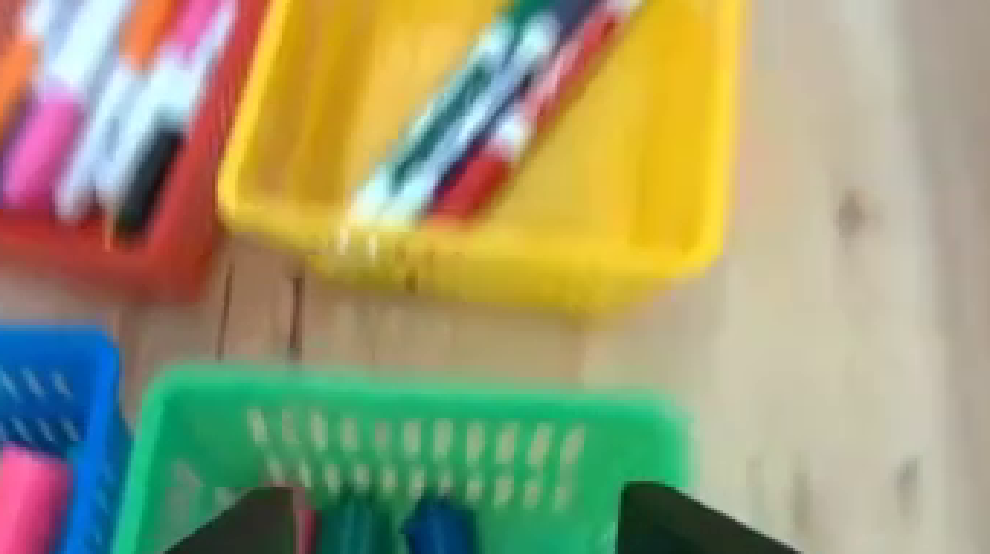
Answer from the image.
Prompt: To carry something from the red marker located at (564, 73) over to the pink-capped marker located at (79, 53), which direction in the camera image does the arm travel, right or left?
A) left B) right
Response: A

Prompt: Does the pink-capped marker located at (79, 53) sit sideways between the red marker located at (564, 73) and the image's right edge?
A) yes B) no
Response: B

